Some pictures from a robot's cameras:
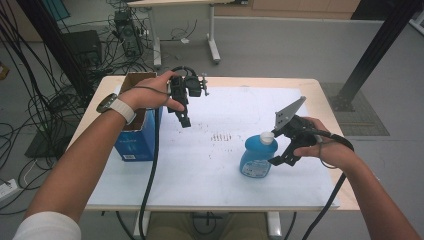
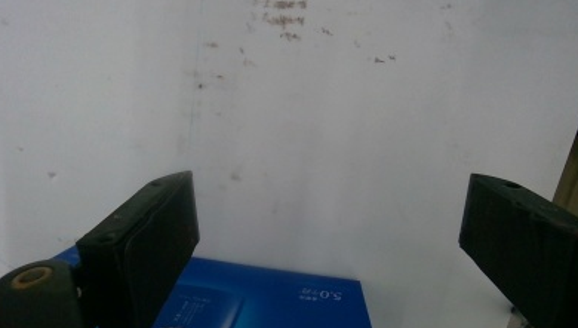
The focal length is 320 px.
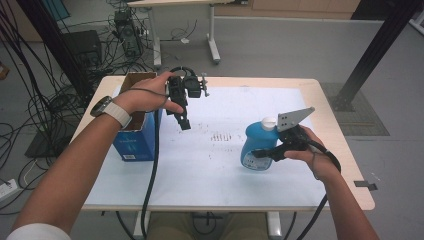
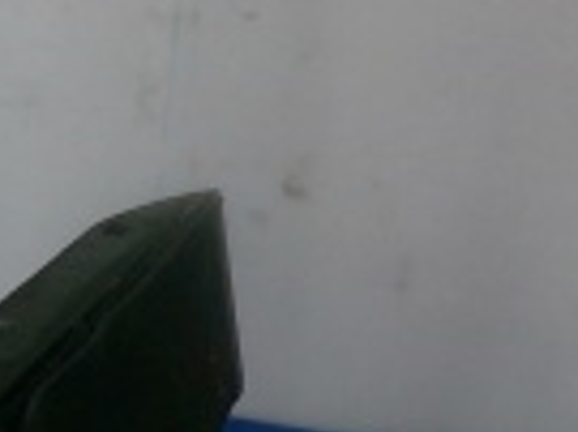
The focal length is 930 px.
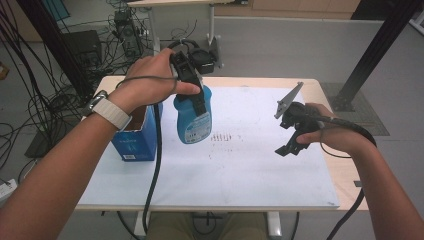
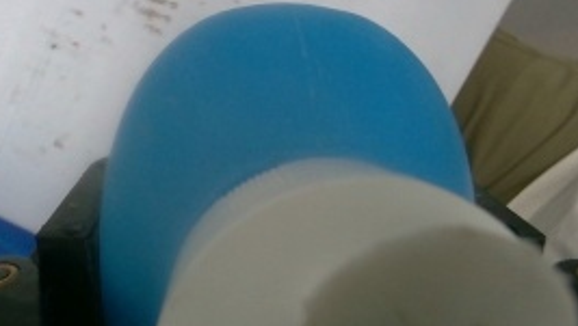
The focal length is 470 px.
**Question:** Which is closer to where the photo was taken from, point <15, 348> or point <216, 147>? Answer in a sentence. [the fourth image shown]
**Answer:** Pretty sure it's point <15, 348>.

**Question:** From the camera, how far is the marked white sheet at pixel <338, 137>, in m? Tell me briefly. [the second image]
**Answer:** Depth: 0.252 m.

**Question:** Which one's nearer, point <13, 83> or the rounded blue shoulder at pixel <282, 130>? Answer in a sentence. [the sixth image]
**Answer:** It looks like the rounded blue shoulder at pixel <282, 130> is nearer.

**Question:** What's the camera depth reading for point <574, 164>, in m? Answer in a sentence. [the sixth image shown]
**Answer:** It's 0.483 m away.

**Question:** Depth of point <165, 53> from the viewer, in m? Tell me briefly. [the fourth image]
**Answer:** Roughly 0.286 m from the viewpoint.

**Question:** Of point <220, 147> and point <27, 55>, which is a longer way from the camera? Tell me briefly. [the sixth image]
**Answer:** Point <27, 55>, I'd say.

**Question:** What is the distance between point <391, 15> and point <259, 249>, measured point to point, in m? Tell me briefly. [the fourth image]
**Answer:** 0.082 m or so.

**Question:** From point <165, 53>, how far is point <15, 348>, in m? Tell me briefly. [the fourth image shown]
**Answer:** Looks like 0.218 m.

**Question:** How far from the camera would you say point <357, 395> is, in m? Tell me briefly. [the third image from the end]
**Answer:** Approximately 0.295 m.

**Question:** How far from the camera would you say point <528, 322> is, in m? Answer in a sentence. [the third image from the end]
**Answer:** Point <528, 322> sits about 0.274 m away.

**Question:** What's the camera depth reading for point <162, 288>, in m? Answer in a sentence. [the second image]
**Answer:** It's roughly 0.075 m from the lens.

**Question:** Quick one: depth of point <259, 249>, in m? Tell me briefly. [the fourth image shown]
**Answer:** Roughly 0.292 m.

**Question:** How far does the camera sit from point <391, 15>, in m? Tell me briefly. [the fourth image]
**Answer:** 0.264 m or so.

